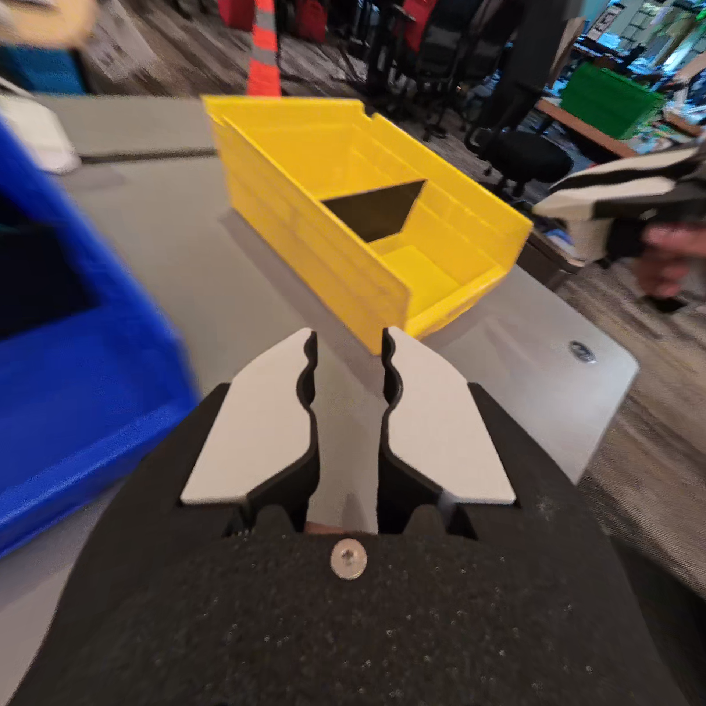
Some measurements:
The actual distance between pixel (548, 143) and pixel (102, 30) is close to 2.4 m.
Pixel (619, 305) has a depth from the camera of 1.9 m.
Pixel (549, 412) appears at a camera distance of 0.3 m.
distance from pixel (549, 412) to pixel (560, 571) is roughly 0.3 m
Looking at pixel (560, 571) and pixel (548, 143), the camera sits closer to pixel (560, 571).
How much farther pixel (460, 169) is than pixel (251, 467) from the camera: 2.4 m.
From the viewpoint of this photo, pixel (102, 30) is 1.5 m away.
